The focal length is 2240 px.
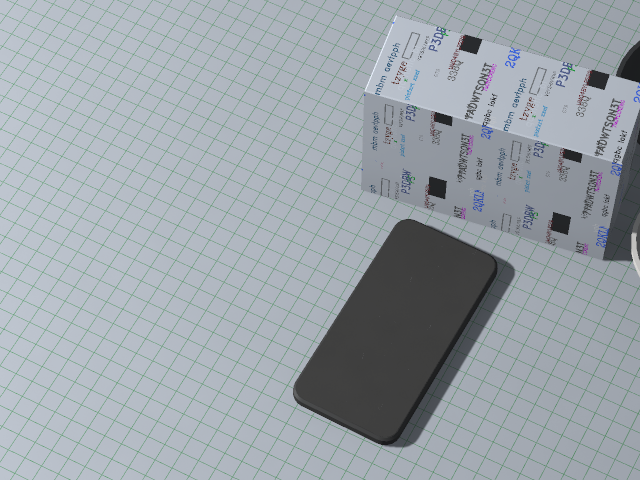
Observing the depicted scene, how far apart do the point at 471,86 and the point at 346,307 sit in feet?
0.511

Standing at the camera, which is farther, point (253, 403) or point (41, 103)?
point (41, 103)

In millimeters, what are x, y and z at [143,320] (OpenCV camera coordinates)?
(-108, 49, 1377)

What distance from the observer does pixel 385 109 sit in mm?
1345

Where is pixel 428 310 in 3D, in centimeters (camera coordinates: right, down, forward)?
(6.6, 4.3, 137.2)

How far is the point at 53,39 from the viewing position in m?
1.491

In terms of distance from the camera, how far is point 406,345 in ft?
4.458

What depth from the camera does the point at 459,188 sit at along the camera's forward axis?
1388 millimetres

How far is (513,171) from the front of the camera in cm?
135.3

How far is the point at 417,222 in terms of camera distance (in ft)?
4.612

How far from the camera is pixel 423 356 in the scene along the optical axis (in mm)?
1355

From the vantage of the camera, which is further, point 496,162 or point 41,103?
point 41,103

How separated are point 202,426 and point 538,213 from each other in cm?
24.5

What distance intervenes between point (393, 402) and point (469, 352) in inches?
2.43

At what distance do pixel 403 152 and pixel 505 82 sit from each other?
0.081 metres

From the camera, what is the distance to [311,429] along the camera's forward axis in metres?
1.337

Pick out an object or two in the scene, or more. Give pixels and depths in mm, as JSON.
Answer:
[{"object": "phone", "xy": [395, 331], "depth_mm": 1364}]
